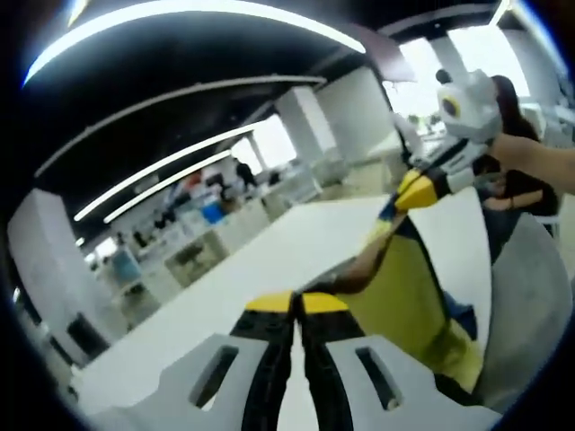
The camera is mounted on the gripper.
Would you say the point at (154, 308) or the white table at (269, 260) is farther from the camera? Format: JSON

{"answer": "point at (154, 308)"}

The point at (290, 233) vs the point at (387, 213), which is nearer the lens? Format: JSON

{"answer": "point at (387, 213)"}

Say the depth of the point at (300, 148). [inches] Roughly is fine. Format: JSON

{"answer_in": 187}

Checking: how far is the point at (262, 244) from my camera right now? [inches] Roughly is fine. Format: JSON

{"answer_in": 41}

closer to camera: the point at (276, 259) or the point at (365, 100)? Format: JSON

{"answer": "point at (276, 259)"}

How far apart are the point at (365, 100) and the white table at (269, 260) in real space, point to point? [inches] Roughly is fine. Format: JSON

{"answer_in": 190}

